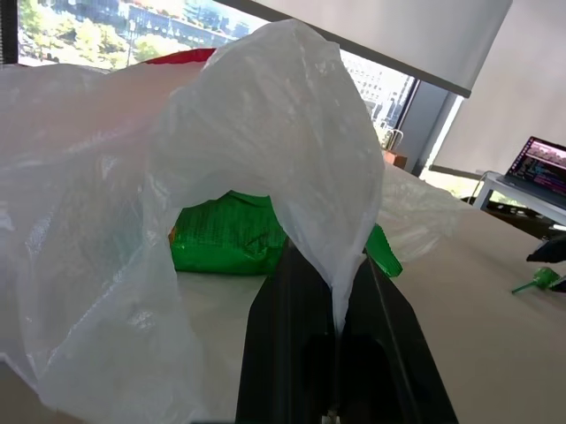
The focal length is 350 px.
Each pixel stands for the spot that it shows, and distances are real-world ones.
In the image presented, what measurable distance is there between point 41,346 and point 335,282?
0.101 m

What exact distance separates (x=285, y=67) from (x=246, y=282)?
0.175 m

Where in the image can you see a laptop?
(541, 165)

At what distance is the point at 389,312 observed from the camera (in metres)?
0.061

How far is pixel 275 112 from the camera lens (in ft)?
0.280

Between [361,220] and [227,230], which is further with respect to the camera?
[227,230]

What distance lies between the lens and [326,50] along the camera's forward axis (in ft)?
0.308

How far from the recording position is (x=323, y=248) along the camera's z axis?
0.227 ft

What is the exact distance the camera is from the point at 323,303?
0.064 metres

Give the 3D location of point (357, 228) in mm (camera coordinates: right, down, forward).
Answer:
(15, 3, 70)

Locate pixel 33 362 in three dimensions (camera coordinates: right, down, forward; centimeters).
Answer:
(-8.0, 4.7, 10.9)

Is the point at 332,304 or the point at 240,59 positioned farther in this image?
the point at 240,59

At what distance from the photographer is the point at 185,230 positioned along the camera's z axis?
0.748ft

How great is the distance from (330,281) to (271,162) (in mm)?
31

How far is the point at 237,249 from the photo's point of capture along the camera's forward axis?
9.22 inches

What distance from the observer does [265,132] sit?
0.274 ft

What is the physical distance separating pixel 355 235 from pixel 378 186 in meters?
0.016

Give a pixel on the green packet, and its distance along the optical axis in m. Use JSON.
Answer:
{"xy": [225, 238], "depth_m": 0.233}

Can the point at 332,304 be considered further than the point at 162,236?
No
